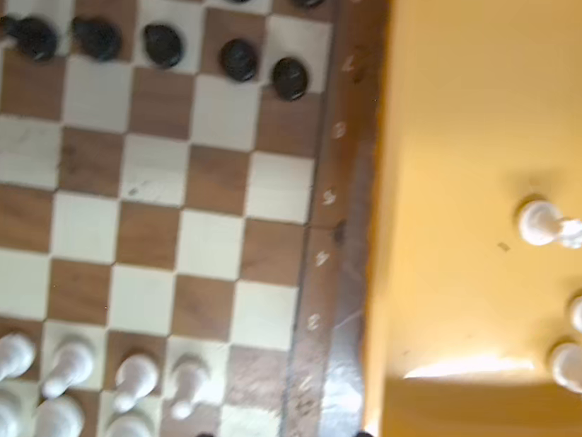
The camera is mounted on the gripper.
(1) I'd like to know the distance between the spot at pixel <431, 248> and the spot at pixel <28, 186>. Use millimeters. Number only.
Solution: 171
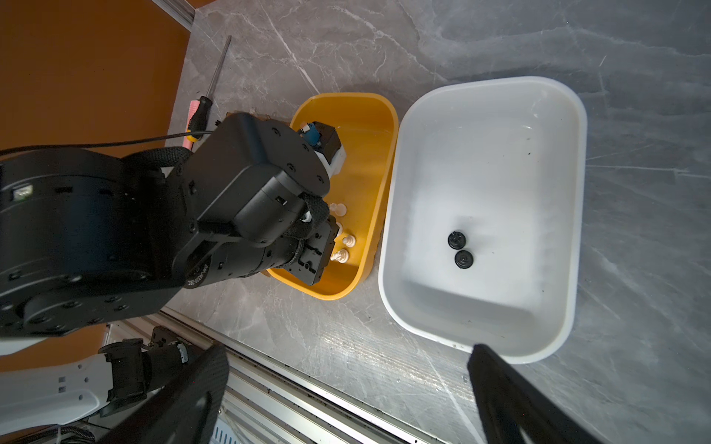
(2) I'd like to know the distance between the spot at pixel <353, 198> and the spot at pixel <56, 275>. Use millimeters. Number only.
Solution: 300
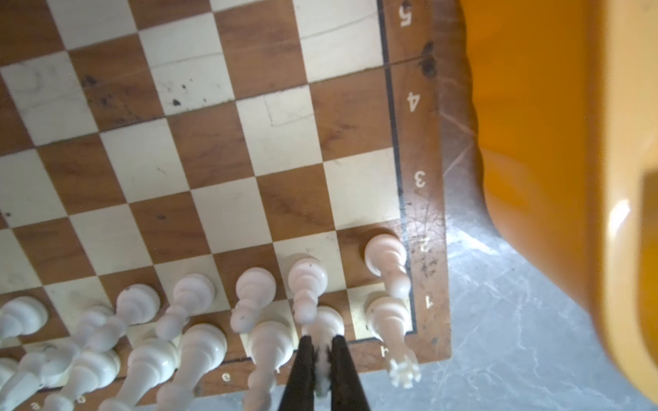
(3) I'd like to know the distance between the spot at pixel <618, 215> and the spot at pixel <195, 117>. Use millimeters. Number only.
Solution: 110
